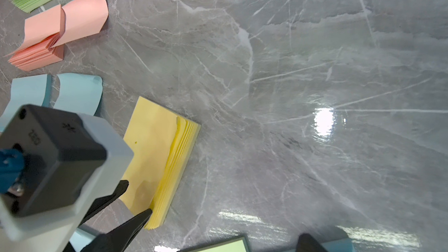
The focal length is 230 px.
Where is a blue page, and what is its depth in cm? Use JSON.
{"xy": [31, 88], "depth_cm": 32.2}
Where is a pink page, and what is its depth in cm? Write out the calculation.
Pixel: (87, 11)
Edges: (72, 0), (84, 36)
Apparent size = sqrt((84 - 72)^2 + (36 - 0)^2) = 38 px
True size: about 5.3 cm
Depth = focal length * true size / apparent size = 230 * 5.3 / 38 = 32.1 cm
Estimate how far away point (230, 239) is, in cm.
20.7
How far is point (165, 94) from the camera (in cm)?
24.9
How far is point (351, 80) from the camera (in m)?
0.186
